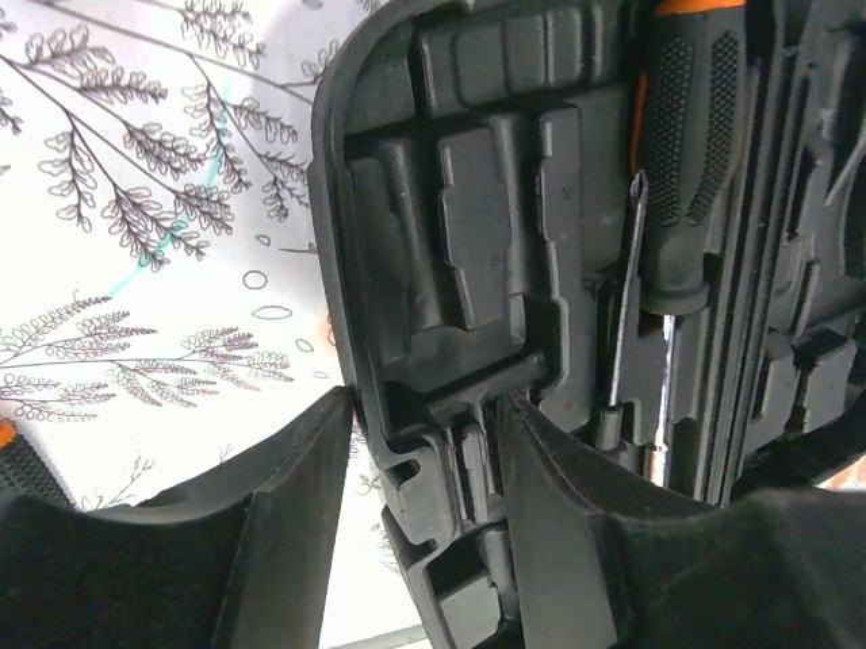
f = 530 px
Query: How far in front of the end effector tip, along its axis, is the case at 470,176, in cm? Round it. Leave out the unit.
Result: 3
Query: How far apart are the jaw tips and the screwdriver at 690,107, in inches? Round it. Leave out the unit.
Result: 4
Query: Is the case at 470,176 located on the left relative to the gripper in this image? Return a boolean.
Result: false
